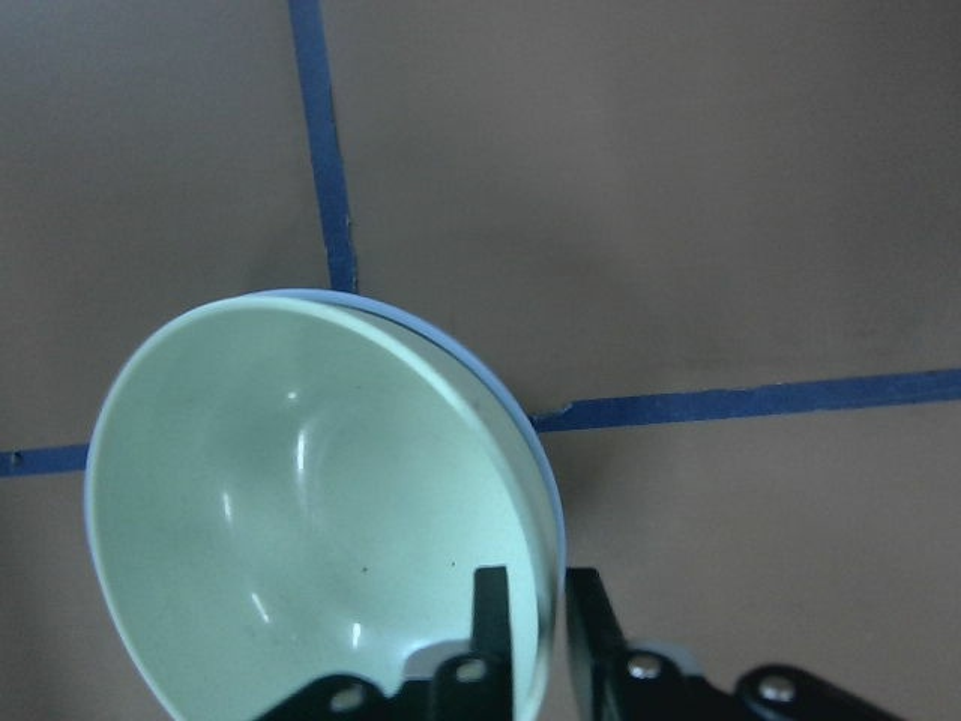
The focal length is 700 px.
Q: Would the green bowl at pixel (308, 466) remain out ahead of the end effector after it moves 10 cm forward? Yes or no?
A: No
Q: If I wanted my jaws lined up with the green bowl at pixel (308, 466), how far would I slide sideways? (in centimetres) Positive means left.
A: 7.0
